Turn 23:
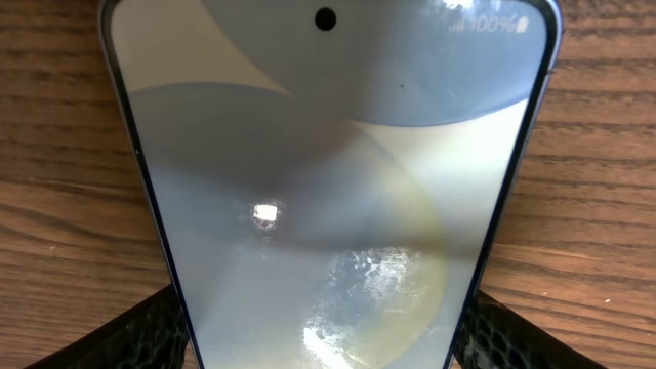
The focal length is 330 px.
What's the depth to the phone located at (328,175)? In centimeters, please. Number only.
6.9
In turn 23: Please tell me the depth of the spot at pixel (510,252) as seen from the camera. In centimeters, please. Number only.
8.7
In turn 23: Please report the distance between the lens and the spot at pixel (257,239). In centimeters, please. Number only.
7.7
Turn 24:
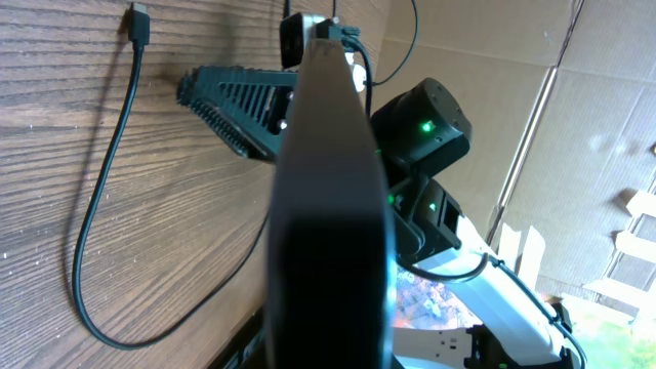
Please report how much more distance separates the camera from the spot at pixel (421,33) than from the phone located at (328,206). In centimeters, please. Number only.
86.0
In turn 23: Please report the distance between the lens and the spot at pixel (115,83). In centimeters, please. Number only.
6.1
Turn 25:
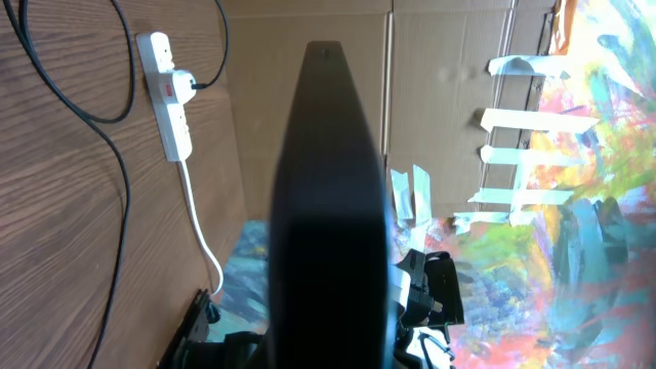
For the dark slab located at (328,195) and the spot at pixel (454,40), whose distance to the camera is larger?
spot at pixel (454,40)
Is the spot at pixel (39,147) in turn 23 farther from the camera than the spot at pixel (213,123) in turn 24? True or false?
false
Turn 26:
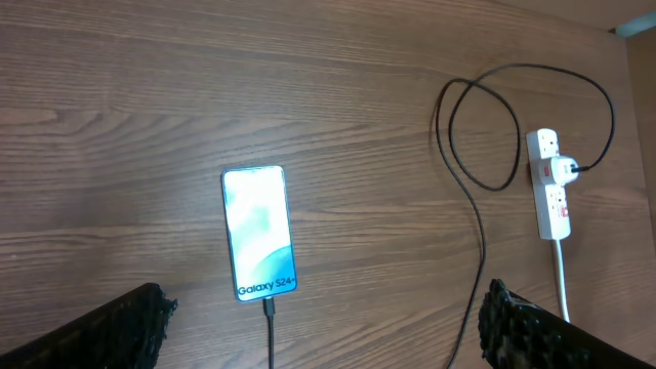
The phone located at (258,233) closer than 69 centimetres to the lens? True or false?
true
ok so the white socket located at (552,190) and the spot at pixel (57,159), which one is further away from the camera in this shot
white socket located at (552,190)
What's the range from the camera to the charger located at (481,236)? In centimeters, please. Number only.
56.5
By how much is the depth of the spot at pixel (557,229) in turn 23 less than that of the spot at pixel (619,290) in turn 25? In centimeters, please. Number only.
112.0
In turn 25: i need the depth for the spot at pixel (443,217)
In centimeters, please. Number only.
108.9
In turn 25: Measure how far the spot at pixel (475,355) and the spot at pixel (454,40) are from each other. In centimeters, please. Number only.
122.6
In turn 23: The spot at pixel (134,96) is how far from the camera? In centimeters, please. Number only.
6.2
